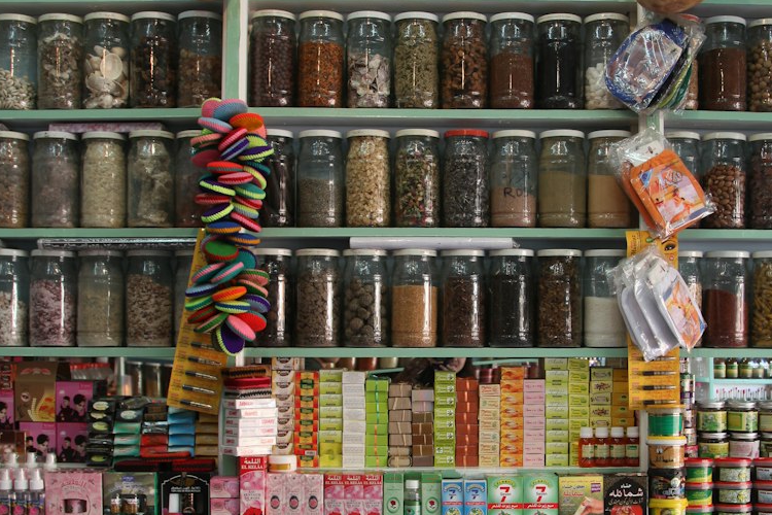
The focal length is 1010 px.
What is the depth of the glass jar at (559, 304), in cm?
247.9
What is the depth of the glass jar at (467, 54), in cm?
250.0
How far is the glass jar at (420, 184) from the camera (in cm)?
248.8
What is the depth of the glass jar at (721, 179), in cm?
249.4
